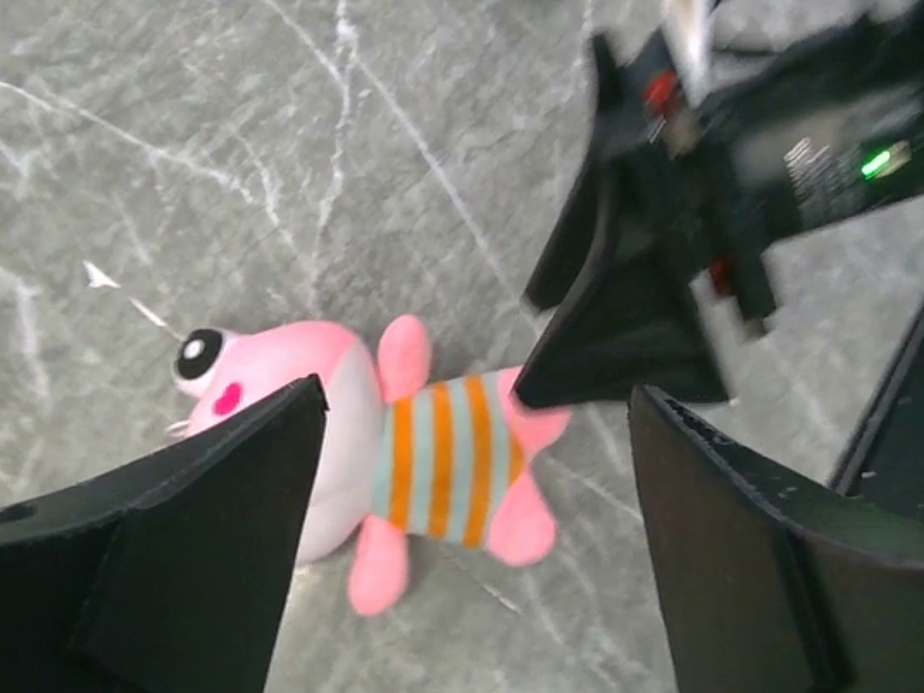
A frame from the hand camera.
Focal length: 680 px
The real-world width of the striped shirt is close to 2.6in.
